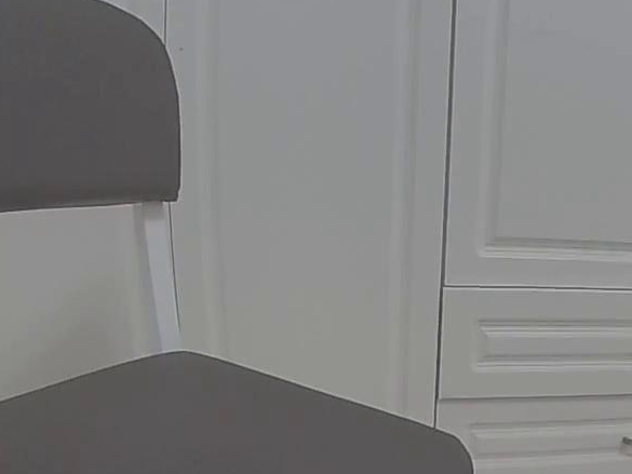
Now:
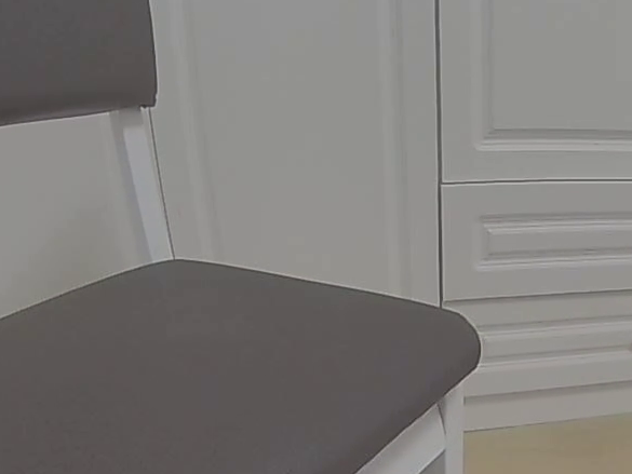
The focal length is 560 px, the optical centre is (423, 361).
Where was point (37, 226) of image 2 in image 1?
[49, 294]
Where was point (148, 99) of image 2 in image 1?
[170, 194]
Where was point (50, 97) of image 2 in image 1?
[78, 188]
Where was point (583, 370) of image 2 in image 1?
[572, 470]
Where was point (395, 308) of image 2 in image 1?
[395, 427]
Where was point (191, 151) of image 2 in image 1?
[206, 238]
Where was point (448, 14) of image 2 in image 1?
[460, 125]
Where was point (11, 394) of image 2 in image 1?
out of view
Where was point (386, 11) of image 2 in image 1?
[401, 119]
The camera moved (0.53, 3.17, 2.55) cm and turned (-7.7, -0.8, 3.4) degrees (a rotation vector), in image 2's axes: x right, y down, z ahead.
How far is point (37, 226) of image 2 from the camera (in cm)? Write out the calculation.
Match in image 1: (49, 294)
Lens distortion: too large to triangulate
Depth by eye ≈ 72.2 cm
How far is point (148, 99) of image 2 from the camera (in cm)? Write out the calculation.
Match in image 1: (170, 194)
Lens distortion: too large to triangulate
Depth by eye ≈ 49.1 cm
